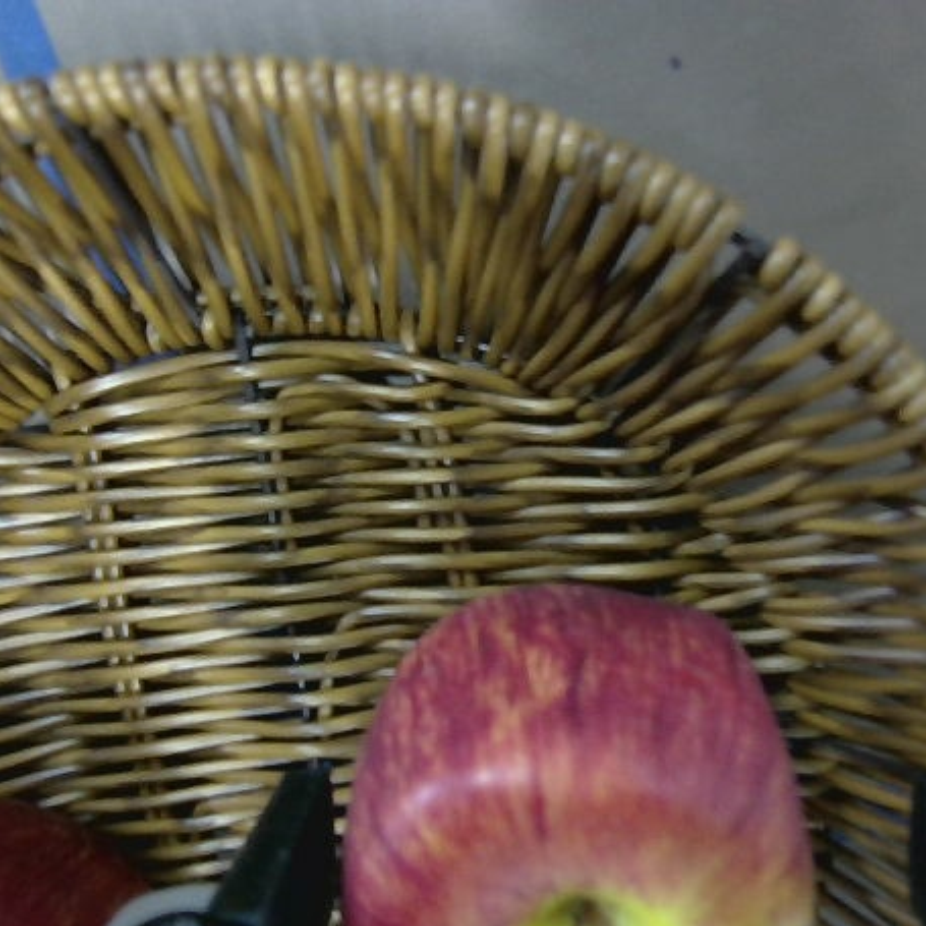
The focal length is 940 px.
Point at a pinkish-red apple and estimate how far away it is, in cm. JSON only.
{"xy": [572, 774], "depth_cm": 11.1}
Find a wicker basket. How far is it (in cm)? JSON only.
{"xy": [477, 406], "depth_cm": 15.8}
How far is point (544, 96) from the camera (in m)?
0.155
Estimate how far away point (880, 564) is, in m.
0.145
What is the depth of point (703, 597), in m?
0.164
